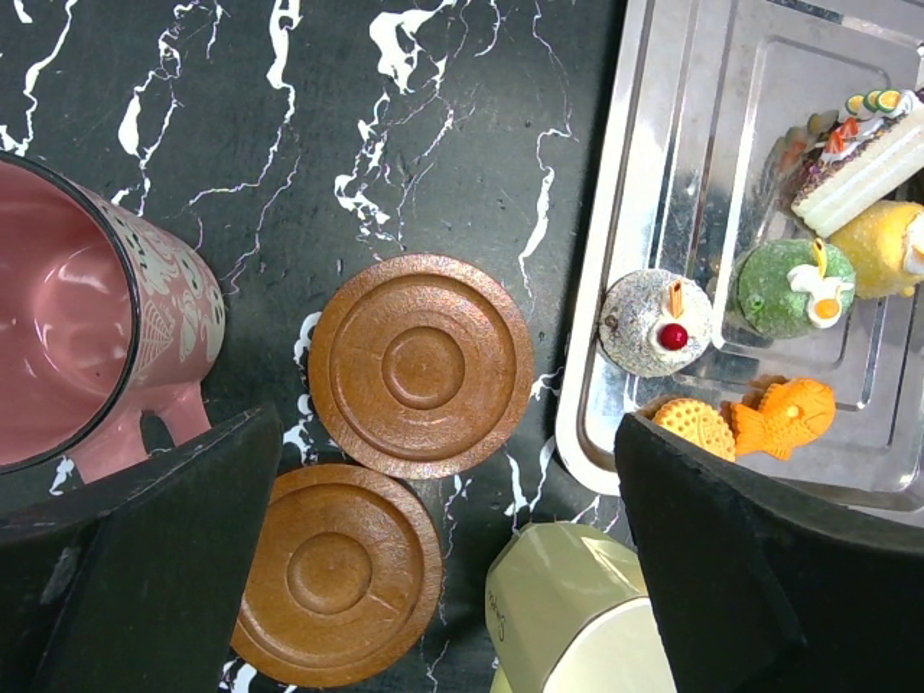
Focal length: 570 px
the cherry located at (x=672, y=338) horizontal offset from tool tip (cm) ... 10 to the right
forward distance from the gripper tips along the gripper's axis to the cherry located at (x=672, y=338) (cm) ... 9
